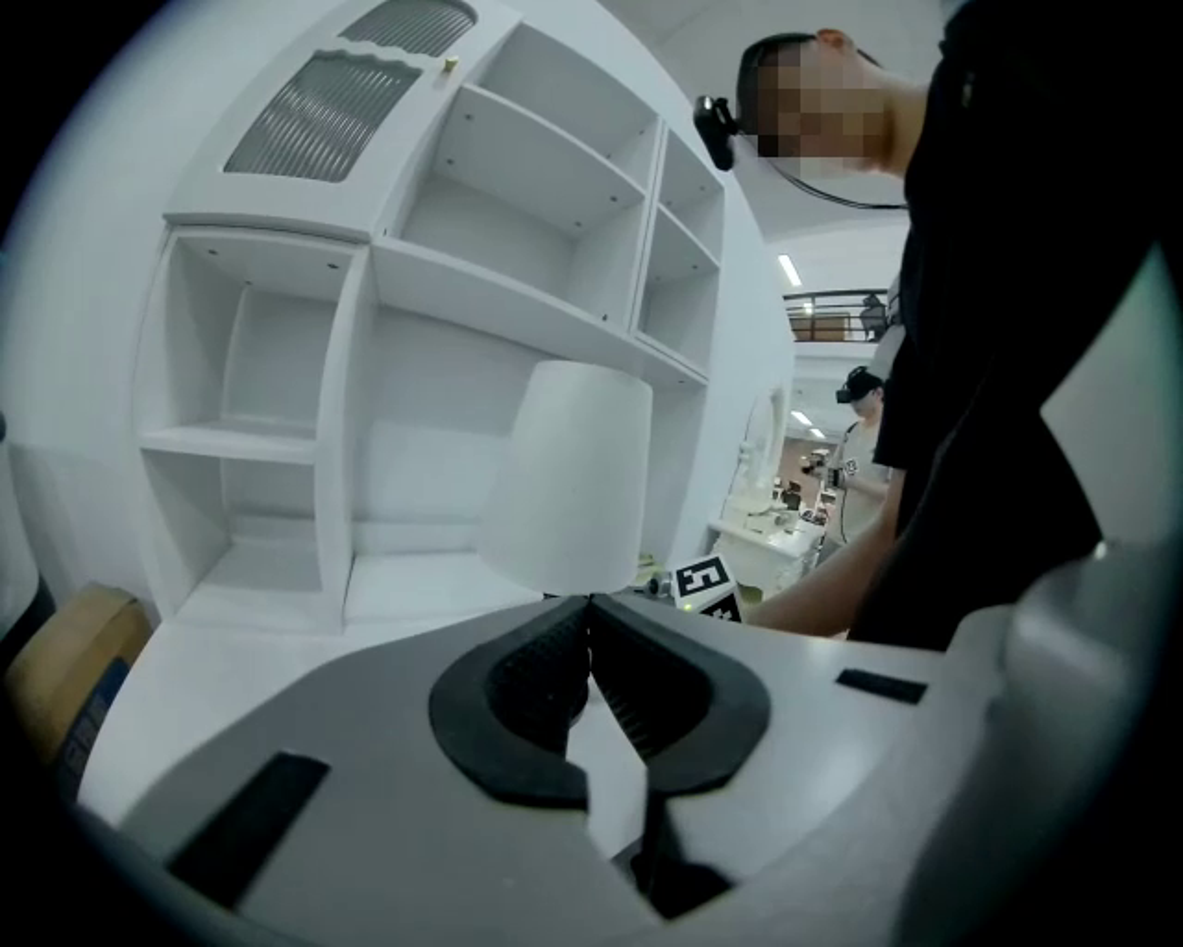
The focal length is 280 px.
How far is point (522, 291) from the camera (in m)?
0.344
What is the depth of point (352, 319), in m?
0.246
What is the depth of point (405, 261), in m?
0.267
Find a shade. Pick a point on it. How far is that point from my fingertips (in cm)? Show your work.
Where the fingertips would meet: pixel (609, 598), depth ≈ 11.0 cm
Shade: pixel (561, 531), depth ≈ 20.6 cm
Ahead = object depth - fingertip depth = 20.6 - 11.0 = 9.6 cm
Right of the fingertips ≈ -3.0 cm
Down from the fingertips ≈ -0.7 cm
Straight-line distance = sqrt(ahead^2 + right^2 + down^2) = sqrt(9.6^2 + (-3.0)^2 + (-0.7)^2) = 10.1 cm
